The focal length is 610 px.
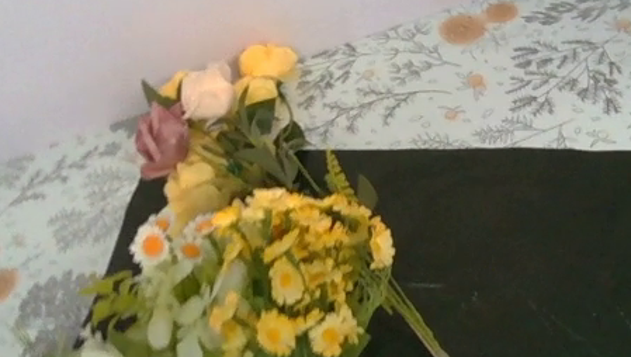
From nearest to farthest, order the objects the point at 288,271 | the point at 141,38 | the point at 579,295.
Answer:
the point at 288,271
the point at 579,295
the point at 141,38

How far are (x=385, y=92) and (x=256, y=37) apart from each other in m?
0.126

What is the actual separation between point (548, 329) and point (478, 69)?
237mm

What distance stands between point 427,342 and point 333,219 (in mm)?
121

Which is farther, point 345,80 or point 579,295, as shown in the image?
point 345,80

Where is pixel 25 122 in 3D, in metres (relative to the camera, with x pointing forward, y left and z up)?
(0.554, 0.262, 0.050)

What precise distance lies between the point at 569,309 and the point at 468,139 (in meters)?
0.155

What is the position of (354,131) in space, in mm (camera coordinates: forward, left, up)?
(509, -33, 39)

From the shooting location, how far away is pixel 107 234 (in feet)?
1.643

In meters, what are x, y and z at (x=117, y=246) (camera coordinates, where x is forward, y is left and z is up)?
(0.490, 0.159, -0.055)

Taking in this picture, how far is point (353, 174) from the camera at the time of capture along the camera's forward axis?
48.3 centimetres

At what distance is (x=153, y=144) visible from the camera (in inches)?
16.86

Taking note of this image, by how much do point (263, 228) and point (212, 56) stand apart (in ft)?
0.929

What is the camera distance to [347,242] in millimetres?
320

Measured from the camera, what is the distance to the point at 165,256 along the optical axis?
0.313 m

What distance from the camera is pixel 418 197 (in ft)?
1.503

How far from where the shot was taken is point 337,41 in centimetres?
57.3

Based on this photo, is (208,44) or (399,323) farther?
(208,44)

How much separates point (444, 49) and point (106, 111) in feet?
1.030

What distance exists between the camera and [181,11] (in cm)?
51.0

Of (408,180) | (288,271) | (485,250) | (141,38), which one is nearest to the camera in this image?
(288,271)

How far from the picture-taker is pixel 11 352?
0.454 m

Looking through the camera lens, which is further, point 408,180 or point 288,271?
point 408,180
